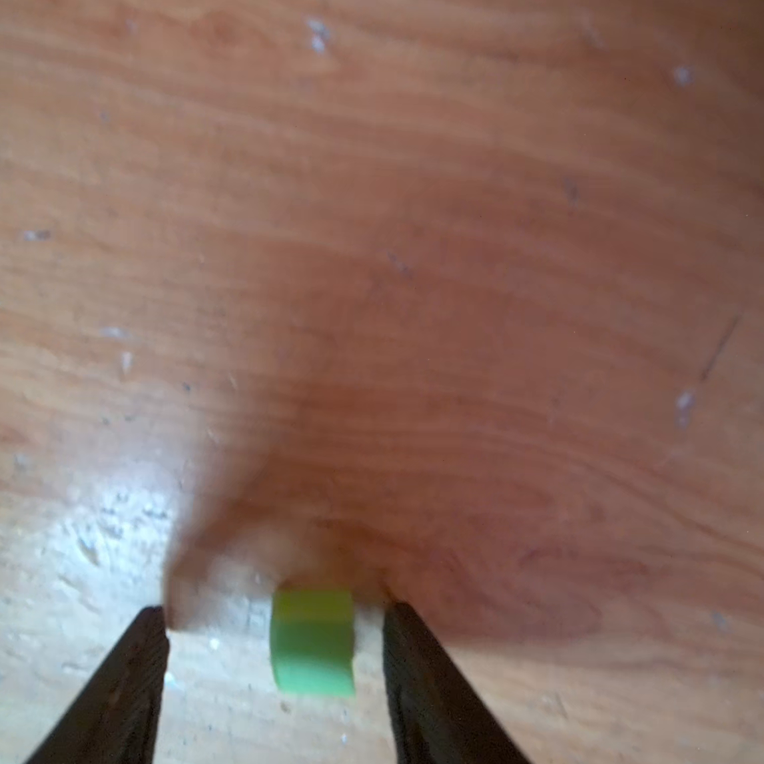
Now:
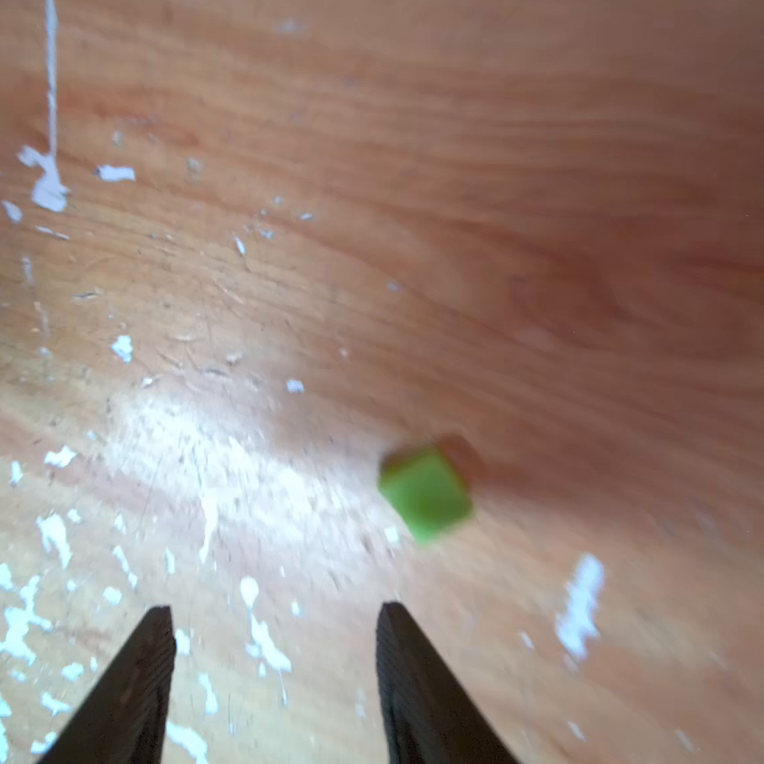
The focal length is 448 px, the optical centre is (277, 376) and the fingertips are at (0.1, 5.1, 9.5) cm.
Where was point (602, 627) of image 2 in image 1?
out of view
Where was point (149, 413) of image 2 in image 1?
out of view
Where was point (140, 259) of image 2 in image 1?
out of view
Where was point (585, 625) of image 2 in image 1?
out of view
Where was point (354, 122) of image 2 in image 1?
[197, 426]
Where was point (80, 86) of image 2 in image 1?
out of view
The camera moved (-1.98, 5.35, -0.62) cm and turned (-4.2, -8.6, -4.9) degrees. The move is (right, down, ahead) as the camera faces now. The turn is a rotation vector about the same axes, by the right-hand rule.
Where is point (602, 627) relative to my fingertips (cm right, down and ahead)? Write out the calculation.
In image 1: out of view, so can't triangulate
Depth ≈ 11.5 cm
Right of the camera ≈ 8.4 cm
Down from the camera ≈ 6.0 cm
Offset = (right, down, depth) - fingertips = (8.4, 6.0, 11.5) - (0.1, 5.1, 9.5) = (8.3, 0.9, 2.0) cm
Would closing now pinch that exact spot? no
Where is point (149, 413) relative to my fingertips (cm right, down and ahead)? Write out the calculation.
In image 1: out of view, so can't triangulate
Depth ≈ 13.2 cm
Right of the camera = (x - centre x) × depth / focal length = (149 - 277) × 13.2 / 448 = -3.8 cm
Down from the camera = (y - centre y) × depth / focal length = (413 - 376) × 13.2 / 448 = 1.1 cm
Offset = (right, down, depth) - fingertips = (-3.8, 1.1, 13.2) - (0.1, 5.1, 9.5) = (-3.9, -4.0, 3.7) cm
Would closing now pinch that exact spot? no
